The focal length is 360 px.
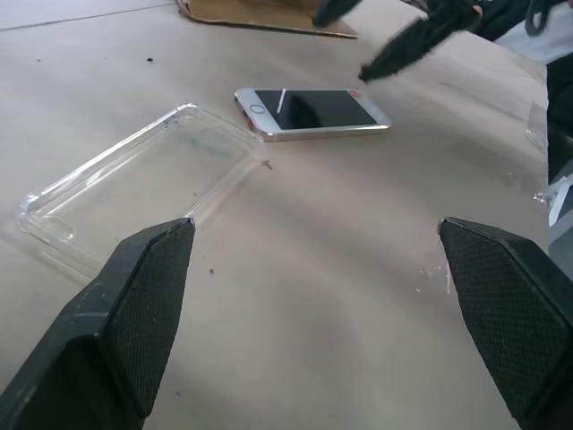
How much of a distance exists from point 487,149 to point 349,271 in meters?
0.215

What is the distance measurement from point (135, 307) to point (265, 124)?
182mm

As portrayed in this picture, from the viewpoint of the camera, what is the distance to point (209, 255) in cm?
15.0

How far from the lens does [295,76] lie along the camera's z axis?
29.8 centimetres

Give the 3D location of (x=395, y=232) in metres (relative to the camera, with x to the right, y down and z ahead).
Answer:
(0.059, 0.009, 0.192)

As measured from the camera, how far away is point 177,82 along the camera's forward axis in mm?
238

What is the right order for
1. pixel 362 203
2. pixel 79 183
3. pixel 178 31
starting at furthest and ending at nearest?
pixel 178 31, pixel 362 203, pixel 79 183

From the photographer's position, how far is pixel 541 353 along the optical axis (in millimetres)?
61

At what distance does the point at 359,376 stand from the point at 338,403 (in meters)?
0.013

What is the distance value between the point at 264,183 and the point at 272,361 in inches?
3.85

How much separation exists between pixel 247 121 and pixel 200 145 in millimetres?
43

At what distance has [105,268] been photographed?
0.066m

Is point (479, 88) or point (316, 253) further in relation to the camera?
point (479, 88)

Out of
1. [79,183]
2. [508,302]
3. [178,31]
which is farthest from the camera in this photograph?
[178,31]

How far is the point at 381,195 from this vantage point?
0.212 m

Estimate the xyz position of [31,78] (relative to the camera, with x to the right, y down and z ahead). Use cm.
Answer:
(-14.6, -7.9, 20.0)

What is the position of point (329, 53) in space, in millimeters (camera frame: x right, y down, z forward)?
(44, -165, 356)

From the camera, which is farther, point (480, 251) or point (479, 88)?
point (479, 88)

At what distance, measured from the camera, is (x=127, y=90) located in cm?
21.7

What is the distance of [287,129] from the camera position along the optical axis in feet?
0.757

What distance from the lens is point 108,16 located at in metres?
0.281

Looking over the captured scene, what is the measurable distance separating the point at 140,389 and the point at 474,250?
7.7cm

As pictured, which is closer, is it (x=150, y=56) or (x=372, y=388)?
(x=372, y=388)
